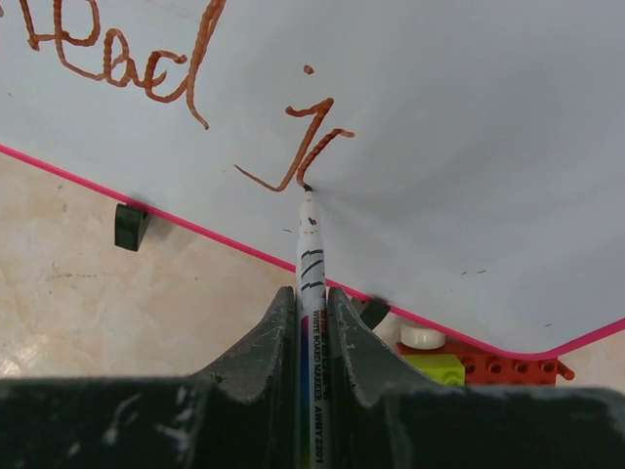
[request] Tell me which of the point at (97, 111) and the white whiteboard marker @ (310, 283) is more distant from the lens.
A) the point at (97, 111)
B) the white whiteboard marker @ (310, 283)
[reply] A
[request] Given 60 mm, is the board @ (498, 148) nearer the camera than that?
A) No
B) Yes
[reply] A
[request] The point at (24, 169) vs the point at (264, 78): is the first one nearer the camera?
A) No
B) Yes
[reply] A
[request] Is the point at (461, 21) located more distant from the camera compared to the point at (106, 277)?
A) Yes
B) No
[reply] B
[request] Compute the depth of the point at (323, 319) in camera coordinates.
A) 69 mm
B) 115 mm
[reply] B
